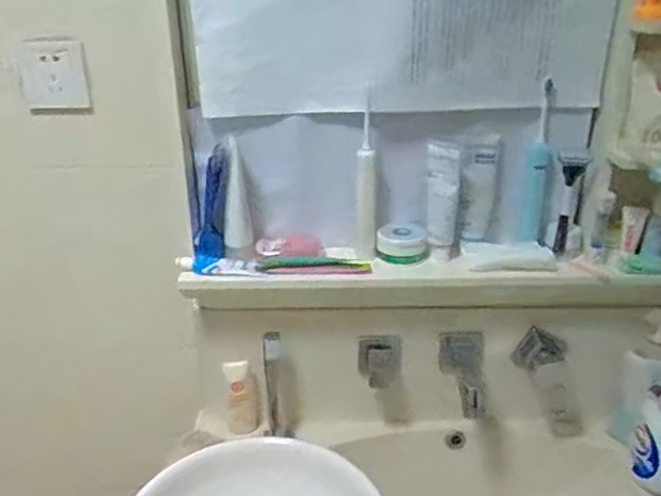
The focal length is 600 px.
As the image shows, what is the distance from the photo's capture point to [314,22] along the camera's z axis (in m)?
0.739

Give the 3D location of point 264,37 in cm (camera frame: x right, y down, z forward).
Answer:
(-8.2, -26.1, 74.6)

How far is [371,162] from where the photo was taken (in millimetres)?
765

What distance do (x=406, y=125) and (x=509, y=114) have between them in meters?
0.134

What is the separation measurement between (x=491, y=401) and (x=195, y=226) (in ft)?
1.707

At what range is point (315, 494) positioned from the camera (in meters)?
0.683

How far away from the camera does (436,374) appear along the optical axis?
91.0 centimetres

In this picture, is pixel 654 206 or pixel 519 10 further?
pixel 654 206

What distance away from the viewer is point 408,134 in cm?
76.8

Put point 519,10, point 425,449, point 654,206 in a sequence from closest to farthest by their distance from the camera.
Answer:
point 519,10 < point 654,206 < point 425,449

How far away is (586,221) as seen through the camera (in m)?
0.811

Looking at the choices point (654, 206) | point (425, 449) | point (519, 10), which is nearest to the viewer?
point (519, 10)

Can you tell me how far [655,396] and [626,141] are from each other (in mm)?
341

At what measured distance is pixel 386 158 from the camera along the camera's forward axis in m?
0.788

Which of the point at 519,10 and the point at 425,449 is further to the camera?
the point at 425,449

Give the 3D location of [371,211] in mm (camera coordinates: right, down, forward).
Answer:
(54, -48, 801)

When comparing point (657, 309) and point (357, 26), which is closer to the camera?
point (357, 26)

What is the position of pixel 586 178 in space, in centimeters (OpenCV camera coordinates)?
(33.5, -9.1, 78.9)

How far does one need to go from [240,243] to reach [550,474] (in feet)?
1.811

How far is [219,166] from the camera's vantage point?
2.570 ft

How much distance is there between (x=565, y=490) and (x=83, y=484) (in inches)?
30.96

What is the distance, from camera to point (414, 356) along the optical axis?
90.1cm

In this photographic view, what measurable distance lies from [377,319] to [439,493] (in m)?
0.294
